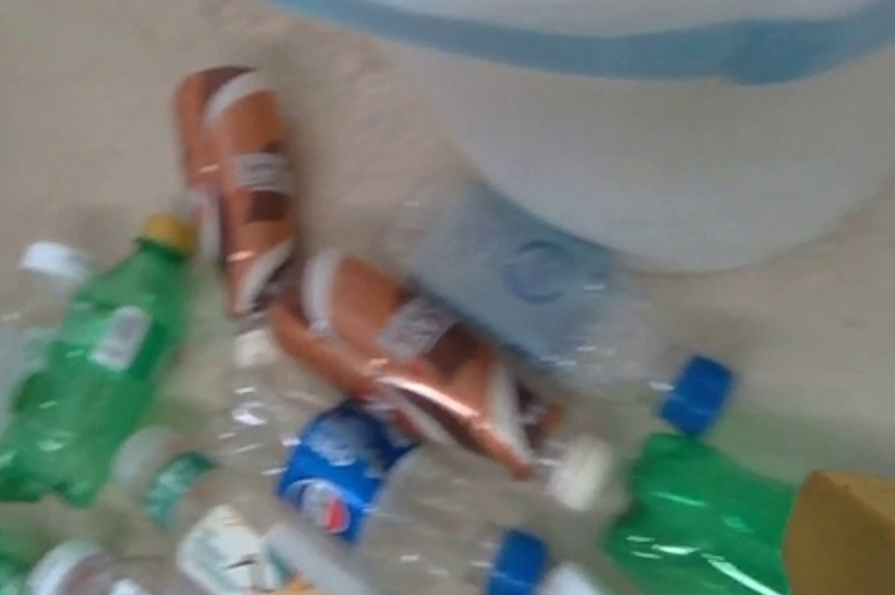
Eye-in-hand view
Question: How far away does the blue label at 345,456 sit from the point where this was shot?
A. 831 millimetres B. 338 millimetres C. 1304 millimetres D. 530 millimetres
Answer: B.

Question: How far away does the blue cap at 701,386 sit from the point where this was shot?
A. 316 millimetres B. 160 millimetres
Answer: A.

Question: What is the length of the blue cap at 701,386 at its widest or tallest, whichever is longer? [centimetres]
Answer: 3.1 centimetres.

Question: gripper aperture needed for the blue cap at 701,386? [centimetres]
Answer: 2.0 centimetres.

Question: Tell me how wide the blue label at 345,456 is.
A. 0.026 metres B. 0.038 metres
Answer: B.

